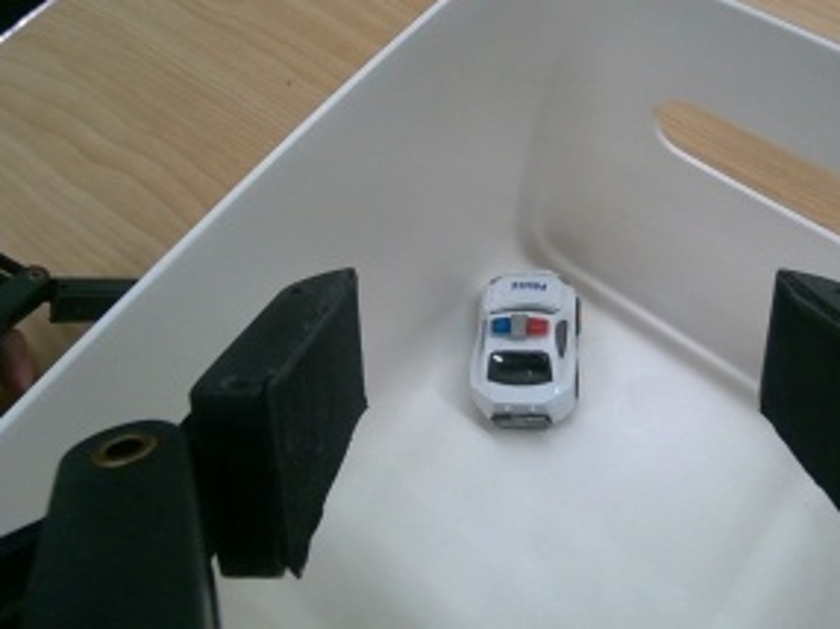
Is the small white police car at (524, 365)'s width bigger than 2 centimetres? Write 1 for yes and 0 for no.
1
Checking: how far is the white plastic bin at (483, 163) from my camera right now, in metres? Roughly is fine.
0.22
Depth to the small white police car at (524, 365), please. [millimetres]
236
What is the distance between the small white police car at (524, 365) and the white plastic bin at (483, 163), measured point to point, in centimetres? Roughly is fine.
8
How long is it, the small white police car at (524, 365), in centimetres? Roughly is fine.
6
